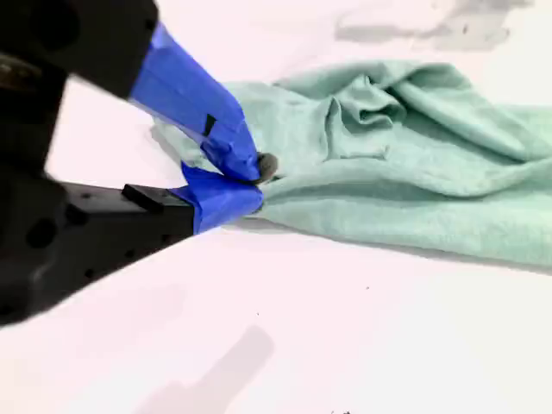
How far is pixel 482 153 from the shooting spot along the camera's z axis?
164 millimetres

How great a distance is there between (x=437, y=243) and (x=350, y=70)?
10.2 cm

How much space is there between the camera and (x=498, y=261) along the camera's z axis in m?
0.139

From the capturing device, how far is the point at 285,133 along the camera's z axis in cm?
17.7

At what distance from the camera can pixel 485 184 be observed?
149 millimetres

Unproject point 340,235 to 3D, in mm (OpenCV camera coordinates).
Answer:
(28, 11, 155)

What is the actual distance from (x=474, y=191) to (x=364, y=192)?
0.155ft

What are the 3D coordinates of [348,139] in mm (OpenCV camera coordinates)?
(35, -37, 173)

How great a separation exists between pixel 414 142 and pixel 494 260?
68 millimetres

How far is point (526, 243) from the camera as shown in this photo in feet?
0.453

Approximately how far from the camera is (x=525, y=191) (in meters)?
0.149

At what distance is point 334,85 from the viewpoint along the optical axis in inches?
7.45

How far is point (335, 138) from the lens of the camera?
17.1cm

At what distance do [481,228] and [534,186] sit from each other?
0.033 metres

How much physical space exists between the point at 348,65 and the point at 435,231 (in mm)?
100

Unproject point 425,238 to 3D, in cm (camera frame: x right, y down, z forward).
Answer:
(6.3, 1.2, 14.6)

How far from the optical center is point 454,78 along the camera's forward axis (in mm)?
175

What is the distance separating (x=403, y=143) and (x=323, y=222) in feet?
0.200
